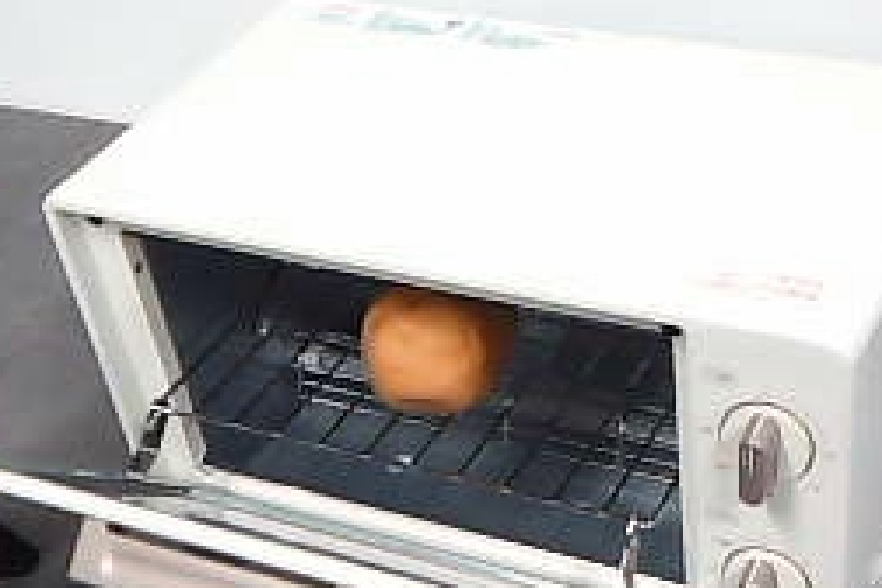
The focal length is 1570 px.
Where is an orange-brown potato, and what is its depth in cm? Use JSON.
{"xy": [432, 348], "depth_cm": 65.3}
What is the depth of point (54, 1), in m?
1.10
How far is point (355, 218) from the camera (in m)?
0.64
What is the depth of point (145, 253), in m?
0.68
